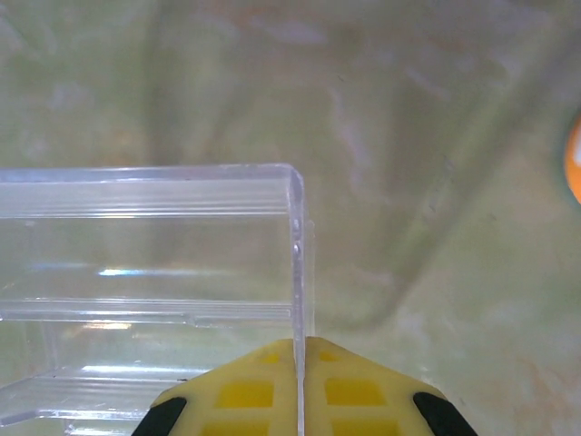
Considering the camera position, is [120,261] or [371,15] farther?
[120,261]

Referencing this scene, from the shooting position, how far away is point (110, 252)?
155mm

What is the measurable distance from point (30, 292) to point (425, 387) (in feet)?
0.580

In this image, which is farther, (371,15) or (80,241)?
(80,241)

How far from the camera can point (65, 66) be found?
0.147 meters

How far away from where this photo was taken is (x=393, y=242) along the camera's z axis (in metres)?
0.146

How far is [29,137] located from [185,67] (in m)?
0.078

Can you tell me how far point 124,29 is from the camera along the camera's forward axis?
0.142m

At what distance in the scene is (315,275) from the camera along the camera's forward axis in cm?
15.1

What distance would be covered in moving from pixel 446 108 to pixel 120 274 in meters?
0.153

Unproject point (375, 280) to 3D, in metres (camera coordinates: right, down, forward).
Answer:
(0.035, 0.026, 0.149)

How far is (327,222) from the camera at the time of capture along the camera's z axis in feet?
0.483

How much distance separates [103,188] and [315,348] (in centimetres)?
12.0

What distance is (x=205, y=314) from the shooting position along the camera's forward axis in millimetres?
158

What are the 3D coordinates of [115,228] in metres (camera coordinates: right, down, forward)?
(-0.077, 0.004, 0.153)

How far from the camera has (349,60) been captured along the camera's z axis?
13.6cm
